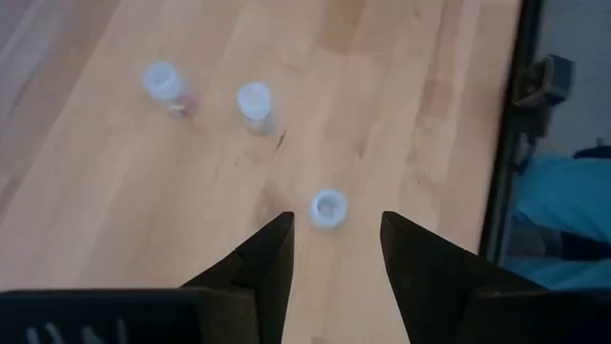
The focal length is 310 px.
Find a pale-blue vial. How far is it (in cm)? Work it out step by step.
Location: (329, 207)
Opposite edges: (328, 189), (328, 228)
Span in the image = 228 − 189 = 39 px
Physical span ≈ 3.4 cm
Distance = focal length × physical span / span in the image = 310 × 3.4 / 39 = 27.0 cm
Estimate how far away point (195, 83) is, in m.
0.348
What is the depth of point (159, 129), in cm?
33.5
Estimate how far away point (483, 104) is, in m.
0.365
